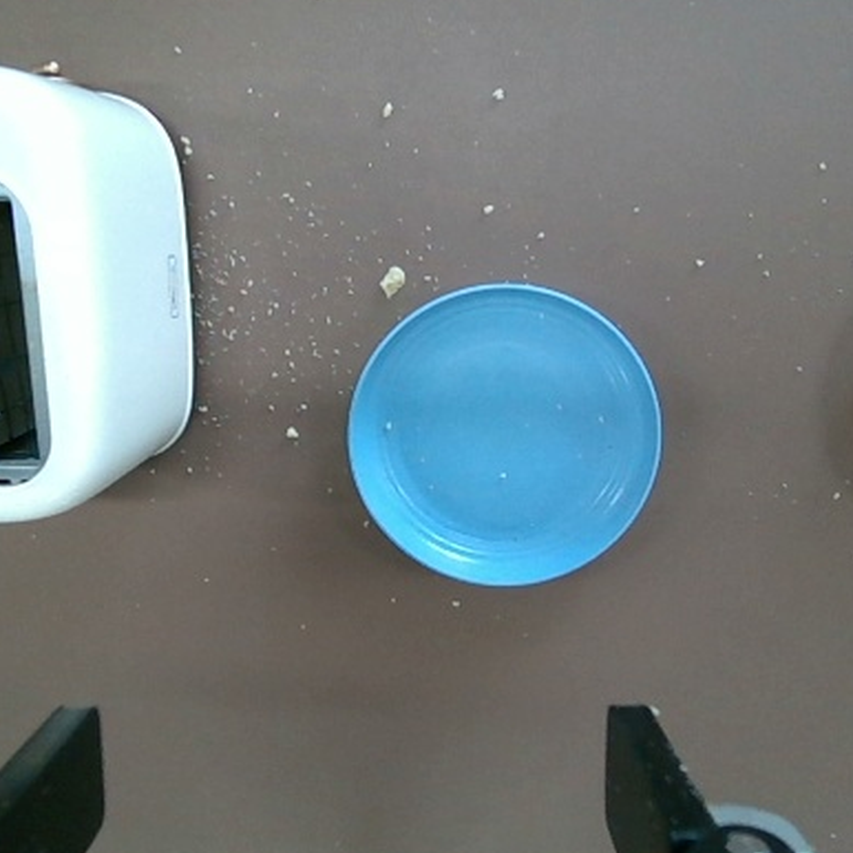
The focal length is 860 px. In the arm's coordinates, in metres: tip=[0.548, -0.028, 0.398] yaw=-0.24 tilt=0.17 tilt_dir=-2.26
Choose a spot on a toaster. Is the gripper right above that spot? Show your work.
Toaster: at (93, 281)
Where the gripper would land: (440, 352)
Error right in the image: about -0.160 m
Error up in the image: about 0.061 m
Image right, in the arm's axes = (cos(yaw), sin(yaw)) = (cos(-0.24), sin(-0.24)) = (0.971, -0.238)
Image up, in the arm's axes = (-sin(yaw), cos(yaw)) = (0.238, 0.971)
Move = error right * image right + error up * image up = -0.160 * (0.971, -0.238) + 0.061 * (0.238, 0.971) = (-0.141, 0.097) m
Goal = tip + move = (0.548, -0.028) + (-0.141, 0.097) = (0.407, 0.069) m
Length of the move = sqrt((-0.141)^2 + 0.097^2) = 0.171 m
Lined up (within 0.02 m)? 0.171 >= 0.02, so no
